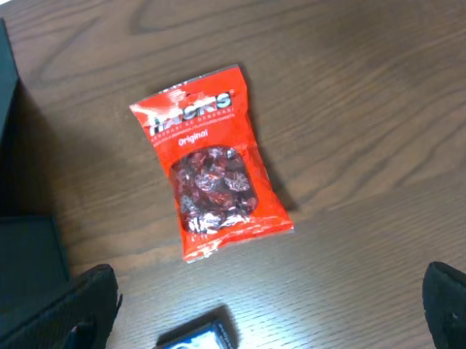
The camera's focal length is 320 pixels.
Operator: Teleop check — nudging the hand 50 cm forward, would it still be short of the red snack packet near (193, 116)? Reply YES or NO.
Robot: NO.
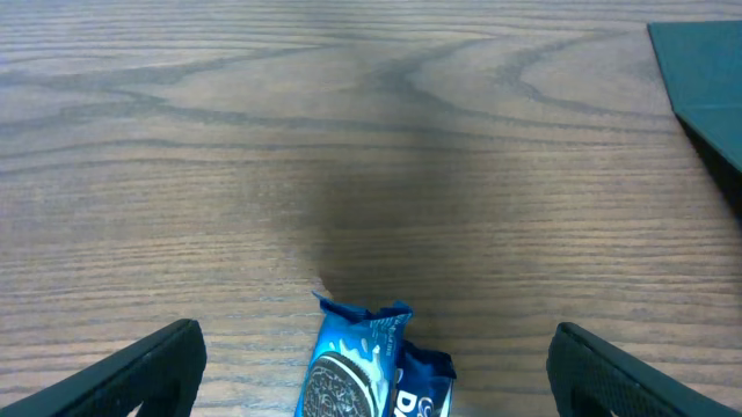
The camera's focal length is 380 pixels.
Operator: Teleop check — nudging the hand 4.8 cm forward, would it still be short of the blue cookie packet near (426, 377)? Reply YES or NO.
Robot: YES.
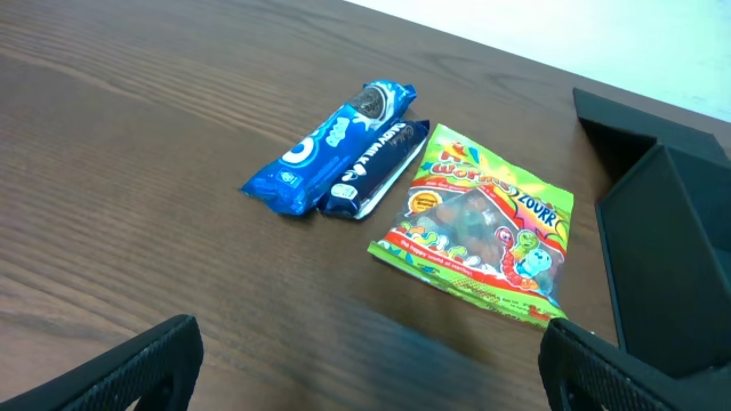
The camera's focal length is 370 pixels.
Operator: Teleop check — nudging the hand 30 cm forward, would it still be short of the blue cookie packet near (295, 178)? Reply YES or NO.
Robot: NO.
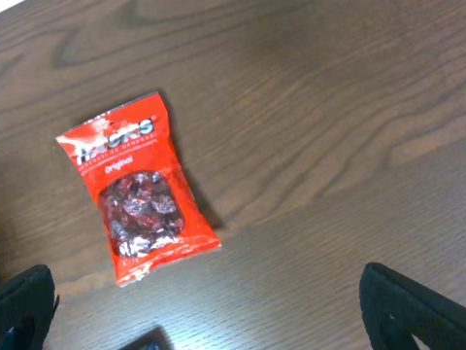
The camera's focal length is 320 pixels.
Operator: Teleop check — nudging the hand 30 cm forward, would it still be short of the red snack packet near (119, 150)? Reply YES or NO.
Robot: NO.
